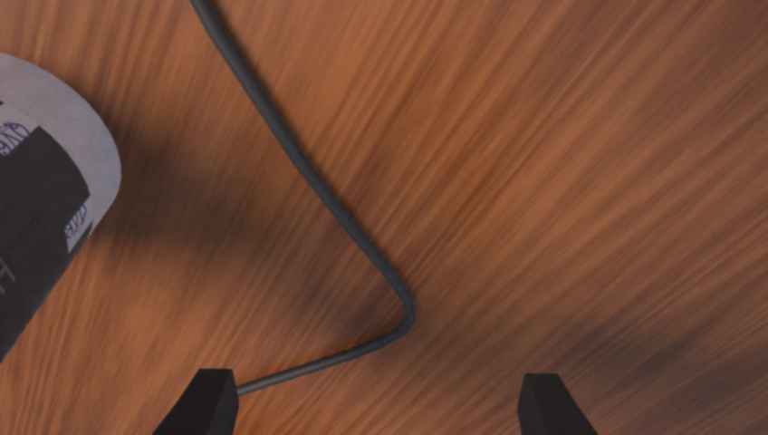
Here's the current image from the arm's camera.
Compared with the fingertips, the spot at pixel <19, 343> sits off to the side by 11 cm left.
The fingertips would draw level with the spot at pixel <19, 343> after a forward move of 3 cm.
Lining my fingers up with the spot at pixel <2, 93> takes a sideways move of 7 cm left.
